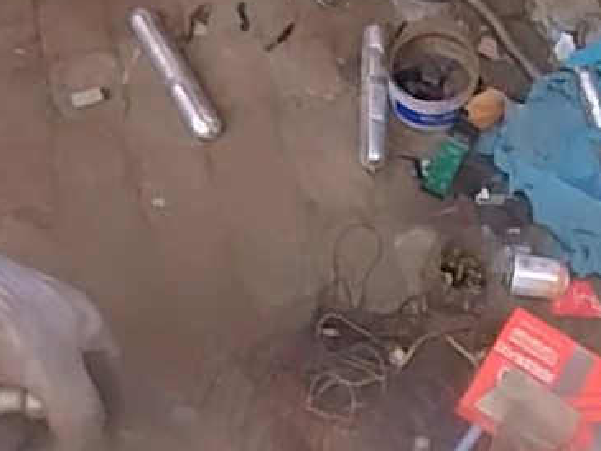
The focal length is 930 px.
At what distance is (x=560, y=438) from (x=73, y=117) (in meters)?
0.92

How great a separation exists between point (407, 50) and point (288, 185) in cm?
31.2

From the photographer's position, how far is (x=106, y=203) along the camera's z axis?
4.960 feet

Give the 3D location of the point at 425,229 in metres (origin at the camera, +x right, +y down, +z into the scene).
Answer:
(0.198, 0.006, 1.441)

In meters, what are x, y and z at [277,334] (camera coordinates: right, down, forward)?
(-0.027, 0.154, 1.356)

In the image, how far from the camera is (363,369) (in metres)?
1.31

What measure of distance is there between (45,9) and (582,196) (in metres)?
0.95

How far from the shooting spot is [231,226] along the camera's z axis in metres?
1.50

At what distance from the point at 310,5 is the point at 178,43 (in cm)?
23.3

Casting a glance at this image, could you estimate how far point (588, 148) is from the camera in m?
1.45

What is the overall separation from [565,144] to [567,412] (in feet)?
1.61

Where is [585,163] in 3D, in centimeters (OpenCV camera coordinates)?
(45.8, -9.8, 143.9)

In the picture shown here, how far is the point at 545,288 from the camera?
4.531 feet

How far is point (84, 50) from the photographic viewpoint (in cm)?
159.3

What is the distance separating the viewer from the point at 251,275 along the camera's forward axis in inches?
58.04

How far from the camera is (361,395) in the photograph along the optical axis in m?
1.31

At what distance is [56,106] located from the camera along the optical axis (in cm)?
156.6
